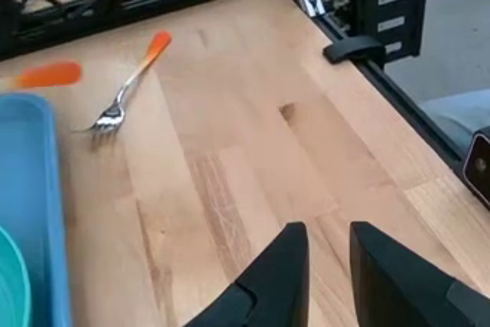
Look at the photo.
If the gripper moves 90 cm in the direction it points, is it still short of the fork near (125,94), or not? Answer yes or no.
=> No.
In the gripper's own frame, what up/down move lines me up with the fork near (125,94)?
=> It's 0.048 m down in the gripper's frame.
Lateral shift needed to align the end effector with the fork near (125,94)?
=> It's 0.167 m left.
